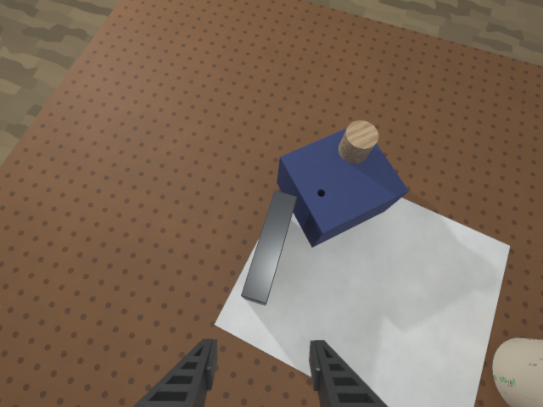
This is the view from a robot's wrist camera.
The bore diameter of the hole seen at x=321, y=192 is 0.008 m.
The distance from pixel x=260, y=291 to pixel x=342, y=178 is 0.140 m.
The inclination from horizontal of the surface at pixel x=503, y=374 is 90 degrees.
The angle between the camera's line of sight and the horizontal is 70 degrees.
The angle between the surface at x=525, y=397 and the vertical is 0 degrees.
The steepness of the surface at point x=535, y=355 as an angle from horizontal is 90 degrees.
